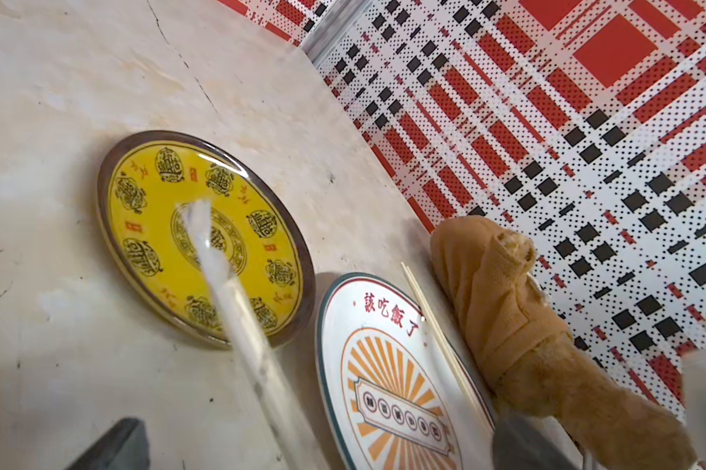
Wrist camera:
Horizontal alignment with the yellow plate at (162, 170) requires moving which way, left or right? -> Left
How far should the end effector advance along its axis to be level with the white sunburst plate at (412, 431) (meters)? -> 0.127 meters
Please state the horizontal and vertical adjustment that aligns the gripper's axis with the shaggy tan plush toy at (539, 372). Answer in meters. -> Right 0.206 meters, down 0.218 meters
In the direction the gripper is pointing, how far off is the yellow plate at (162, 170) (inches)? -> 7.3 inches
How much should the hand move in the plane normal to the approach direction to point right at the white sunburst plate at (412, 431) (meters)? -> Right 0.065 meters, down 0.174 meters
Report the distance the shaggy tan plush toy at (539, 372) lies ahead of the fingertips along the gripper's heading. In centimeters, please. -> 21.6 centimeters
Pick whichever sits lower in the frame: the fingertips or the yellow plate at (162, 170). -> The fingertips
